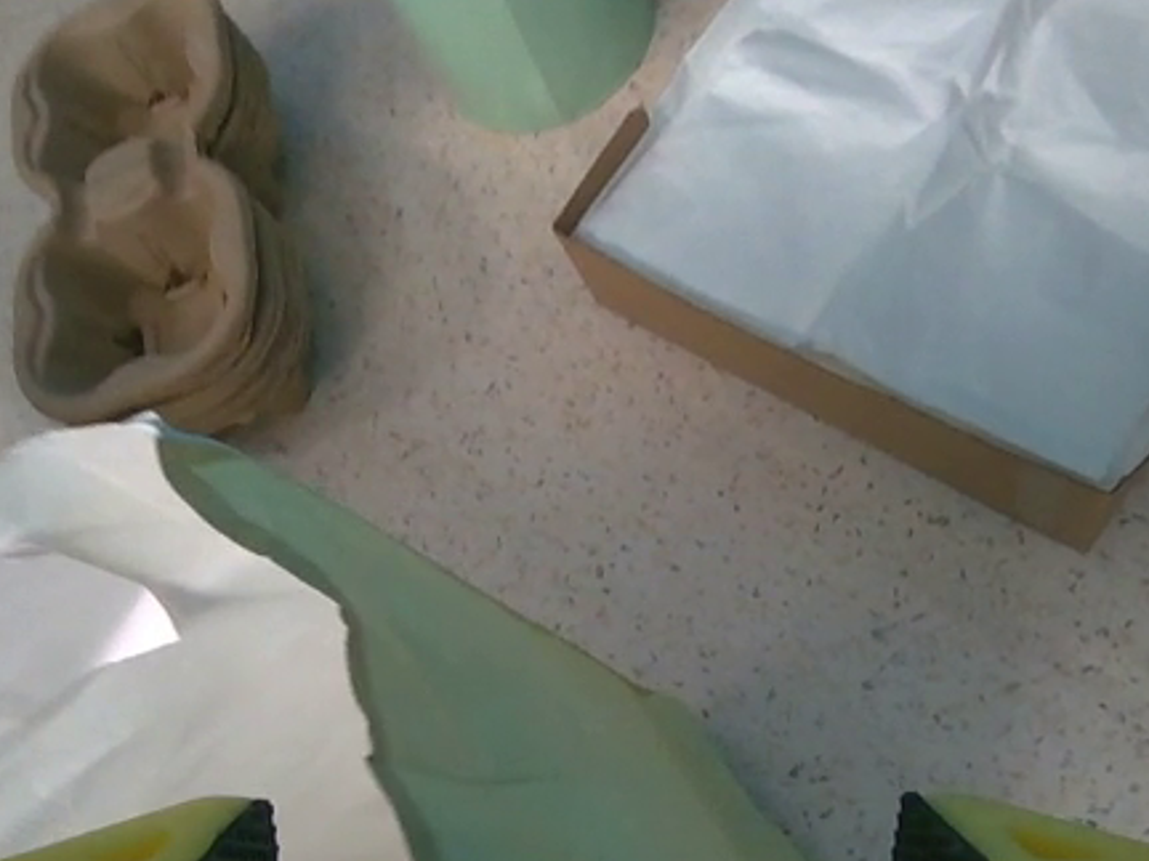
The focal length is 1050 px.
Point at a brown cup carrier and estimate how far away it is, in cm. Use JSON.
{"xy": [158, 290], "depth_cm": 45.0}
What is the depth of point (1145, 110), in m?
0.33
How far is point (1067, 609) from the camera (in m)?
0.33
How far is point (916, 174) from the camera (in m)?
0.35
